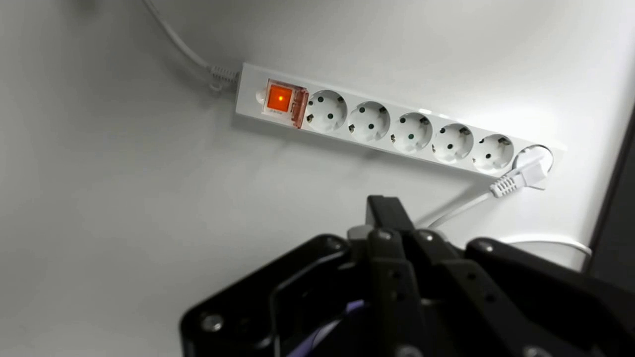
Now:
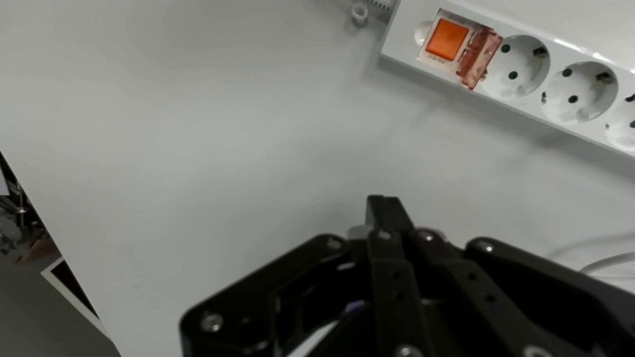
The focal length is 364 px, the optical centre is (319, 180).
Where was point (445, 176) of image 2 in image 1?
[306, 196]
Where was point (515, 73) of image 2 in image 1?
[331, 114]
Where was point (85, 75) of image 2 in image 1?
out of view
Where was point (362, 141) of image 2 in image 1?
[236, 181]
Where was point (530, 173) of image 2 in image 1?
[362, 182]
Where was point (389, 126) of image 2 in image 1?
[255, 166]
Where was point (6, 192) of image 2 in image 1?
out of view
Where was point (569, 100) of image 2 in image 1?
[369, 127]
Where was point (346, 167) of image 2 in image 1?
[227, 206]
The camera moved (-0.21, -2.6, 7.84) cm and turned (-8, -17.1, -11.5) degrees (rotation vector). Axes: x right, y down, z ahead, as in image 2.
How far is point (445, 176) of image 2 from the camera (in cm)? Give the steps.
Same point in image 1: (306, 196)
Lens distortion: small
Corrected for the turn = (306, 196) rotated by (8, 17.1, 11.5) degrees = (419, 153)
Shift in x = 419 − 445 = -26 px
Pixels from centre = 419 − 319 = 100 px
Depth = (focal length × move right − pixels from centre × move ahead) / shift = (364 × (-0.21) − 100 × 7.84) / (-26) = (-76.44 − 784) / (-26) = -860.44 / (-26) = 33.1 cm
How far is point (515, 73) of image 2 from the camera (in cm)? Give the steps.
Same point in image 1: (331, 114)
Lens distortion: small
Corrected for the turn = (331, 114) rotated by (8, 17.1, 11.5) degrees = (466, 69)
Shift in x = 466 − 515 = -49 px
Pixels from centre = 466 − 319 = 147 px
Depth = (focal length × move right − pixels from centre × move ahead) / shift = (364 × (-0.21) − 147 × 7.84) / (-49) = (-76.44 − 1152.48) / (-49) = -1228.92 / (-49) = 25.1 cm
